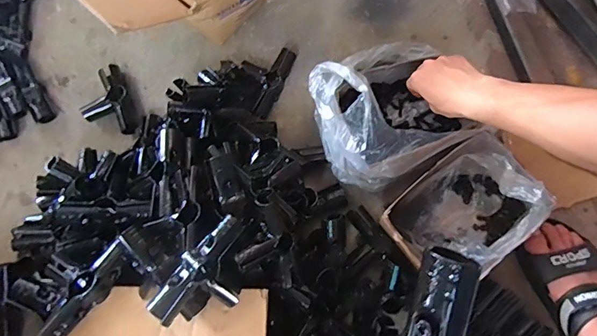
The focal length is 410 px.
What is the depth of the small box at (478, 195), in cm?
59.9
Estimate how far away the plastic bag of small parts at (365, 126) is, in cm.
64.4
